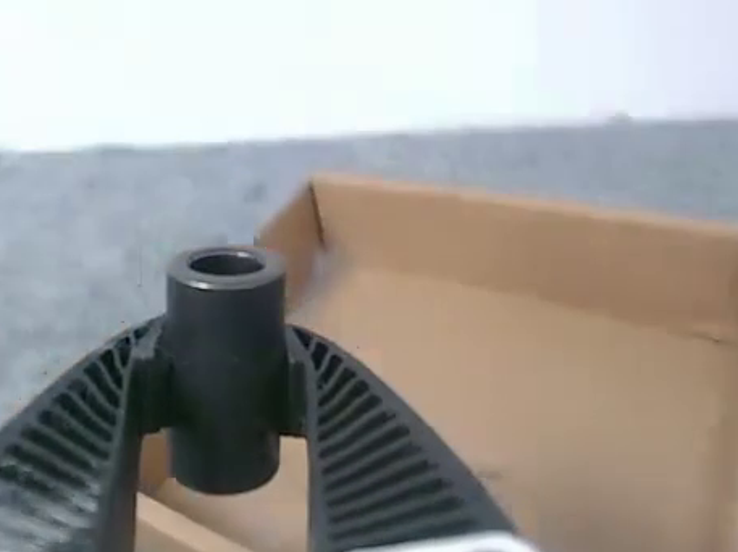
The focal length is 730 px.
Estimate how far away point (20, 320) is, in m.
0.362
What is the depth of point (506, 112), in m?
0.406
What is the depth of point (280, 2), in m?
0.410
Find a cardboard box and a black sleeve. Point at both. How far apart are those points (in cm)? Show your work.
Cardboard box: at (546, 242), depth ≈ 27.2 cm
Black sleeve: at (226, 355), depth ≈ 11.2 cm
Gap across the image ≈ 11.0 cm
Depth gap = 27.2 - 11.2 = 16.0 cm
Straight-line distance = sqrt(gap across the image^2 + depth gap^2) = sqrt(11.0^2 + 16.0^2) = 19.4 cm
